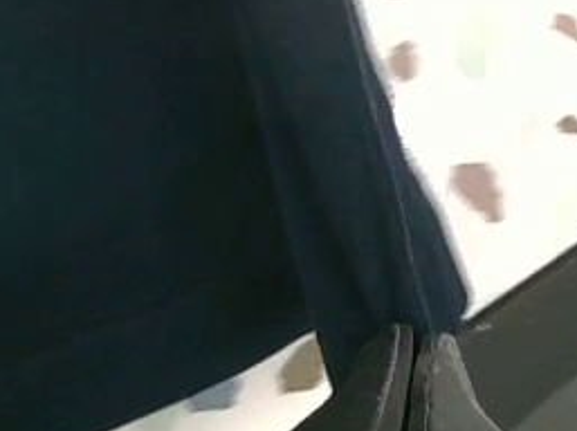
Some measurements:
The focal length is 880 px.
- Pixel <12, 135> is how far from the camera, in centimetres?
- Around 20.4 cm.
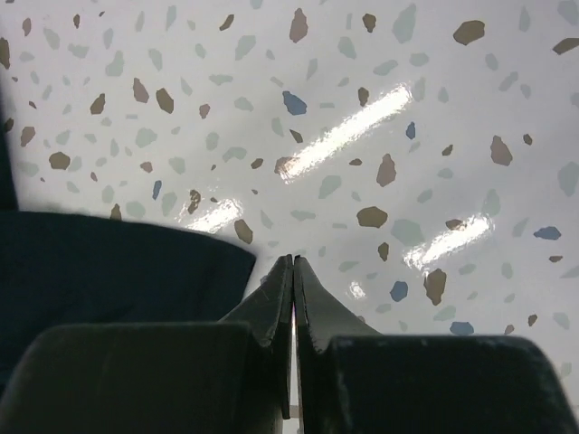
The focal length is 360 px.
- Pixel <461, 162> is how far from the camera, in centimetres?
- Around 24.0 cm.
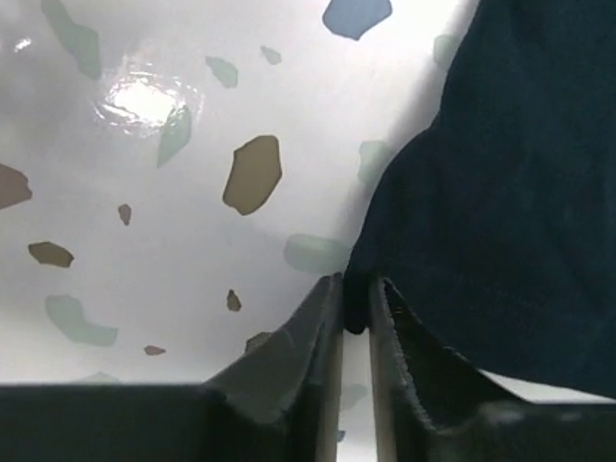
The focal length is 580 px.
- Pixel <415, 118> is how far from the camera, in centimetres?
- Around 13.8 cm.
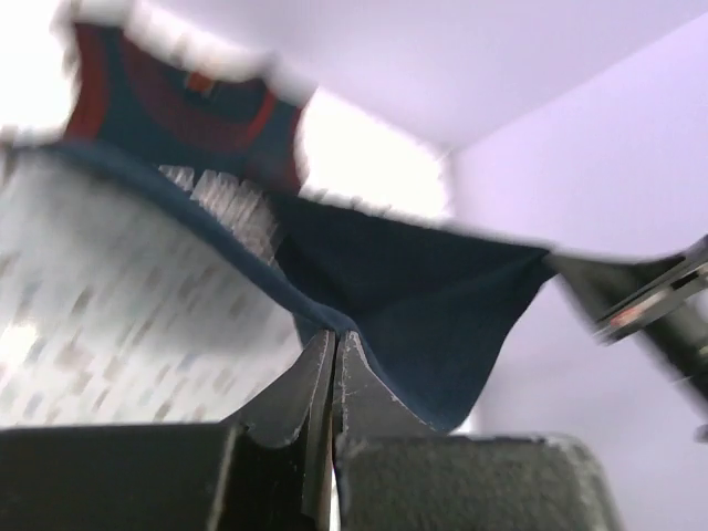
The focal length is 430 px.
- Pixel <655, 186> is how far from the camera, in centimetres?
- Around 69.6 cm.
